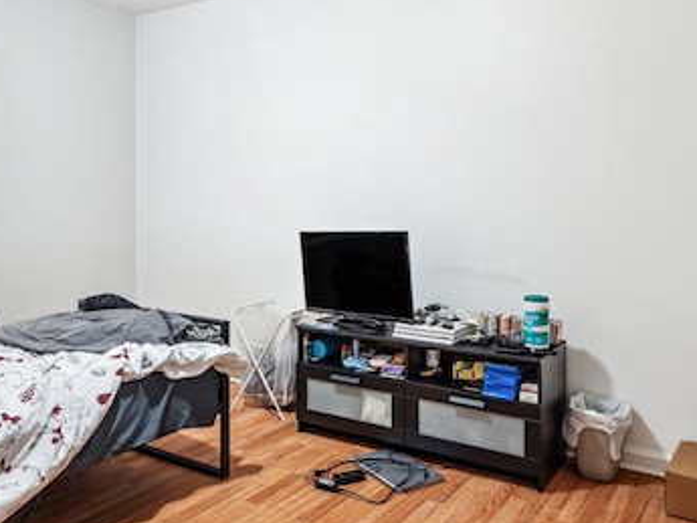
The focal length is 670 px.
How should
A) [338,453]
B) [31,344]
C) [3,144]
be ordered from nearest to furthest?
[31,344] < [338,453] < [3,144]

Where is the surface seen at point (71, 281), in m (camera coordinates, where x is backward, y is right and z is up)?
(-4.72, -1.97, -0.14)

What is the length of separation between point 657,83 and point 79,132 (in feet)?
12.2

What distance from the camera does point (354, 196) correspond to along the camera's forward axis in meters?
4.08

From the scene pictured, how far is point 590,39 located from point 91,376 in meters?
2.74

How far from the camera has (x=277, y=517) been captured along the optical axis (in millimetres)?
2812

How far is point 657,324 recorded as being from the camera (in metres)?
3.20

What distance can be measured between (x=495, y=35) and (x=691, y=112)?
1.04 m

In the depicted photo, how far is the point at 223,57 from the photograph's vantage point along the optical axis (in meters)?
4.60

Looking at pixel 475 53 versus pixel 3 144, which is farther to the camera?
pixel 3 144

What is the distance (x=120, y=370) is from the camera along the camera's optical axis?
2640 millimetres

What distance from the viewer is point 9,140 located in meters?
4.27

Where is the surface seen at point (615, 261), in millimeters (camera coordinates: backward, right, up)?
(-3280, 1283, 3)

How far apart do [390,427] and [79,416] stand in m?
1.63

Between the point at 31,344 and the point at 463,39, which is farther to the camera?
the point at 463,39

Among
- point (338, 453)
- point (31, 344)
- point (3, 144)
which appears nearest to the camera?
point (31, 344)

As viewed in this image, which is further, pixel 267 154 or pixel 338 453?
pixel 267 154

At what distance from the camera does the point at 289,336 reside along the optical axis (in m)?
4.26

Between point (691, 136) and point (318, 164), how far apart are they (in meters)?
2.09

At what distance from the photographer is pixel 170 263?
16.5ft

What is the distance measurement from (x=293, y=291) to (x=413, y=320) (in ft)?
3.64

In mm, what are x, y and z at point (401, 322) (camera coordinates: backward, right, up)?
(-3542, 272, -315)

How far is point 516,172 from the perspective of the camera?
3508 mm
